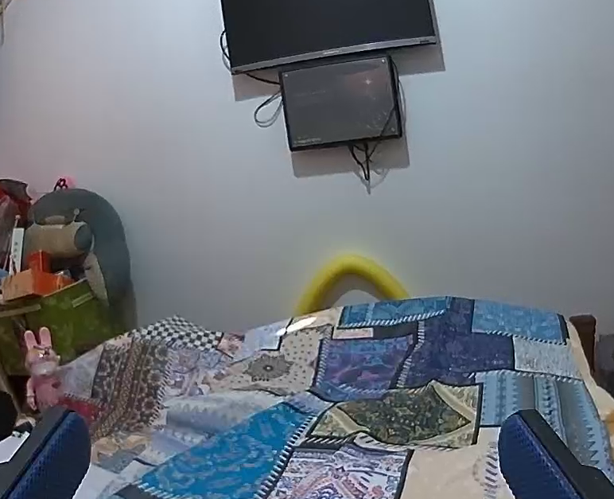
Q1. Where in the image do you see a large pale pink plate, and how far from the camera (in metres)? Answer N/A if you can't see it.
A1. N/A

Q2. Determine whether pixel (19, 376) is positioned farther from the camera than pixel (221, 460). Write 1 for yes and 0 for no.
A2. 1

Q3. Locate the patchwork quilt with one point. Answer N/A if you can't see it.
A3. (386, 388)

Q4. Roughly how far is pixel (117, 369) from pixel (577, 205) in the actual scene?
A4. roughly 1.58 meters

